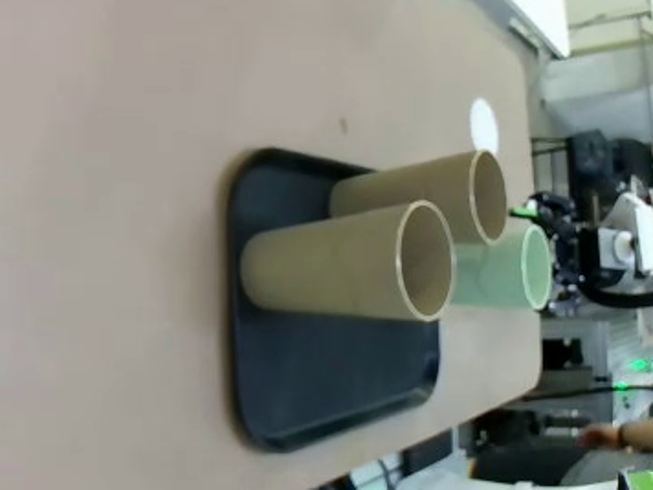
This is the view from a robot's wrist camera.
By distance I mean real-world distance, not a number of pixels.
(1) How much distance lies between the point at <44, 43> and the point at <0, 435>, point to point?
Solution: 9.8 in
(2) If I'm looking through this camera, how far away is the point at <114, 417>?
Solution: 17.2 in
(3) Find the depth of the point at <88, 118>.
Solution: 16.9 in
(4) Report the depth value at the point at <85, 417>.
Solution: 16.5 in
(5) I'd like the distance from the camera to the point at <81, 228>.
Solution: 16.7 in
(6) What's the depth to the point at <44, 43>?
Solution: 15.7 in
(7) How far does the camera sit from the point at <52, 325>?
Solution: 15.9 in
